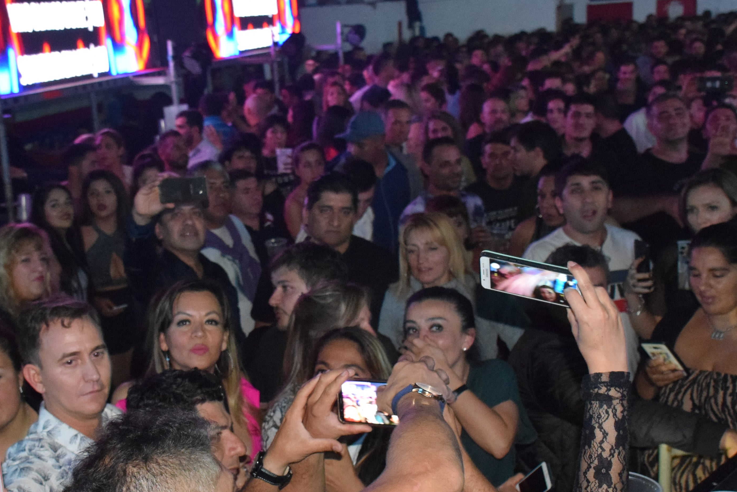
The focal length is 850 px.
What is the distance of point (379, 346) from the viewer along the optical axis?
2542 mm

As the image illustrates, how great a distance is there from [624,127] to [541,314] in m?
4.08

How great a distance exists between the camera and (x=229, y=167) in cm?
526

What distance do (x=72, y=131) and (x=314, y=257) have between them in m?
8.59

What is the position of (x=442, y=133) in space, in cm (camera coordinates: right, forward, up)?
(52, 625, 81)

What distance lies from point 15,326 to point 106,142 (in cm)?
308

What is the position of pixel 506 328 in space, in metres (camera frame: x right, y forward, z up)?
(0.57, 3.62, -0.35)

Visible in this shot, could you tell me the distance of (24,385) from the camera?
316 centimetres

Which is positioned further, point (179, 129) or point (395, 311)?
point (179, 129)

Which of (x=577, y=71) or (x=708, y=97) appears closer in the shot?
(x=708, y=97)

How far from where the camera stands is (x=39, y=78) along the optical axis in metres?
6.72

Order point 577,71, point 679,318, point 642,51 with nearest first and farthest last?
1. point 679,318
2. point 577,71
3. point 642,51

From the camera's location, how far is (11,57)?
20.7 ft

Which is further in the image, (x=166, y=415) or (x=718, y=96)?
(x=718, y=96)

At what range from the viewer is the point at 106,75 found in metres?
7.80

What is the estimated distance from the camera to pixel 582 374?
9.09 ft

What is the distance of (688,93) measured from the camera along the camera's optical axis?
7.42 meters

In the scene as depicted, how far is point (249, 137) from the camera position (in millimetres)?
6258

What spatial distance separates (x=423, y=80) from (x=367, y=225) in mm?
4633

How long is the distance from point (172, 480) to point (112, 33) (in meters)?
7.36

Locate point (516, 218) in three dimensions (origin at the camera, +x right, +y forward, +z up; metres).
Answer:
(0.88, 5.24, 0.16)

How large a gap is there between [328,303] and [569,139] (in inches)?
144

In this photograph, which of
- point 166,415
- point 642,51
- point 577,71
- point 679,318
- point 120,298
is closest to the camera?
point 166,415
